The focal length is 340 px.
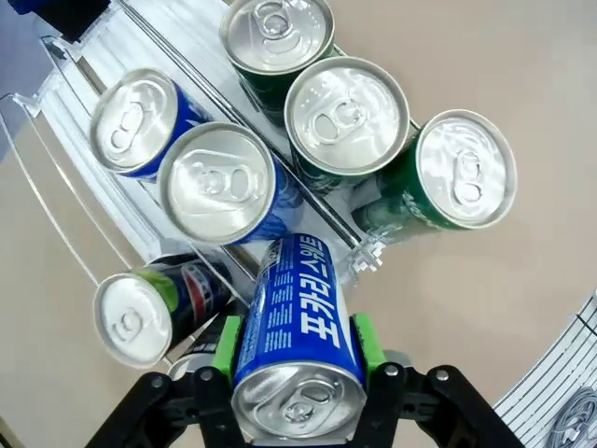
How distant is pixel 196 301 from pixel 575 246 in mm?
356

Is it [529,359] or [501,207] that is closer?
[501,207]

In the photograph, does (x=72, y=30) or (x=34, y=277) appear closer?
(x=72, y=30)

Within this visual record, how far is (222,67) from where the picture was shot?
0.268 meters

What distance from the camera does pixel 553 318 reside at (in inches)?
10.63

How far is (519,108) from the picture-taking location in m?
0.260

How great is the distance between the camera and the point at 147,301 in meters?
0.156

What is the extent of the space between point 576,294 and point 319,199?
0.296 meters

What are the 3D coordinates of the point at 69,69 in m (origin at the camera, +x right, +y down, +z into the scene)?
(-0.250, -0.171, 0.276)

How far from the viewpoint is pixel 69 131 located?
0.915 feet

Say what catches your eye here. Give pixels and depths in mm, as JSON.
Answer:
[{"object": "Pepsi can", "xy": [150, 309], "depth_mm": 156}, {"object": "blue Pocari Sweat can", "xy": [297, 328], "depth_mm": 116}]

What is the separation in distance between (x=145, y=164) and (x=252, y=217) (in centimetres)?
5.6

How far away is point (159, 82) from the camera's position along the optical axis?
12.8cm

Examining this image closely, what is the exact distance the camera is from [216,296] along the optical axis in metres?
0.219

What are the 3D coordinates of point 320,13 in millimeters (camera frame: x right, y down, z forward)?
(10, -98, 132)

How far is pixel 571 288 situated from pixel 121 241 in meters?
0.458

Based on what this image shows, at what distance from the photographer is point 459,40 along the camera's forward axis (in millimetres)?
259

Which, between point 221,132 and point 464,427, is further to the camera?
point 221,132
